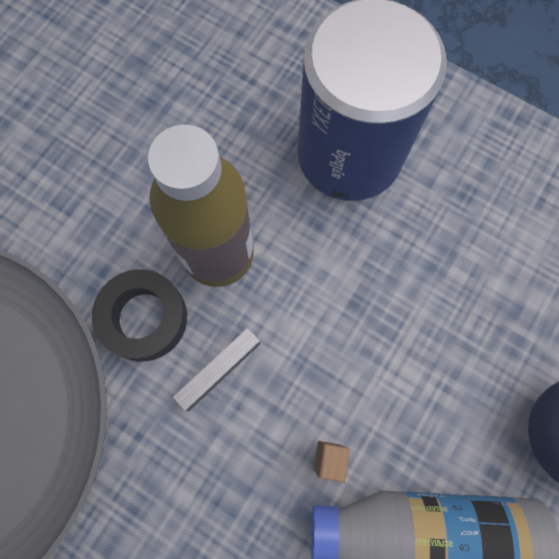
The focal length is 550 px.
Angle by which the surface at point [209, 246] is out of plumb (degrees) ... 0
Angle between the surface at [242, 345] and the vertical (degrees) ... 90
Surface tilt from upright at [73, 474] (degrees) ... 60
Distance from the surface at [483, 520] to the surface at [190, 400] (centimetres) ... 17.4
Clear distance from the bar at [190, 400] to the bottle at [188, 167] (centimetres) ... 3.4
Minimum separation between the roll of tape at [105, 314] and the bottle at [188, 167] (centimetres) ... 1.3
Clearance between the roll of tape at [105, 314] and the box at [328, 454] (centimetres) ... 10.7
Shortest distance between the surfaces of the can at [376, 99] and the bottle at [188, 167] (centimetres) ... 5.5
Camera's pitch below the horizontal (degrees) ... 76
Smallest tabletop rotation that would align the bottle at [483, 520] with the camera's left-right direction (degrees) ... 3
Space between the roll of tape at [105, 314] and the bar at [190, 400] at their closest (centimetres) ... 2.5
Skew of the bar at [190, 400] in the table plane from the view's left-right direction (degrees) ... 44
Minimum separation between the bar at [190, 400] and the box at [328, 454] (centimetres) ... 6.8
